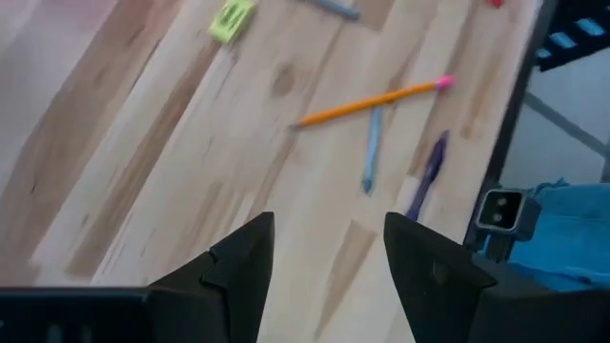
1. Along the gripper frame's vertical axis, how far is the pencil near (x=372, y=100) from where the gripper points?
Nudge it 1.9 centimetres up.
2. How far is the pencil near (x=372, y=100) displaced sideways from the gripper fingers?
Close to 5.5 centimetres to the right.
3. What's the approach-axis offset to the pencil near (x=372, y=100) from the fingertips?
It's 22.1 centimetres.
